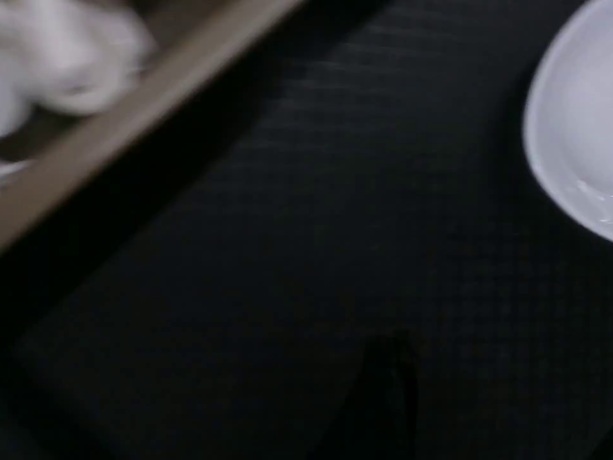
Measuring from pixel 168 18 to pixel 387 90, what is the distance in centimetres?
11.2

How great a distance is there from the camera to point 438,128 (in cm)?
30.4

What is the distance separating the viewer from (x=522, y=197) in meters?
0.31

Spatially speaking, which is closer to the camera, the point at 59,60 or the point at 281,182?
the point at 59,60

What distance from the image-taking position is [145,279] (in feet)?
0.88

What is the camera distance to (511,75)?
0.31 m

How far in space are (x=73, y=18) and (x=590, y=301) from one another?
28.3 centimetres

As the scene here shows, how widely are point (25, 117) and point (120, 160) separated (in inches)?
1.66

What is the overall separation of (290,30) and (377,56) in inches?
1.86

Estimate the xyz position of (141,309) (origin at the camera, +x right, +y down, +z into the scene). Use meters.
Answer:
(-0.074, 0.036, 0.267)

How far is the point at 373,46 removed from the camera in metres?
0.30

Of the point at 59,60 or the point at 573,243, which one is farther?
the point at 573,243

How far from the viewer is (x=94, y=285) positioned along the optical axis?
0.27 metres

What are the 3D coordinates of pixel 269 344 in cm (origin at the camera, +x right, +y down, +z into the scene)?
(-1.8, 5.5, 27.5)

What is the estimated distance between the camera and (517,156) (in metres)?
0.31

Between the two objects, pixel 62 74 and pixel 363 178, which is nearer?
pixel 62 74

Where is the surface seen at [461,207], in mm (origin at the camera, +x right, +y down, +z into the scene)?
(82, -12, 300)

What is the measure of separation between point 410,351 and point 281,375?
0.216ft

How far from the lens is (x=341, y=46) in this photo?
0.989ft

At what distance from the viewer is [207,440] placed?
265 millimetres

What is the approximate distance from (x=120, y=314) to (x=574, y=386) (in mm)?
234
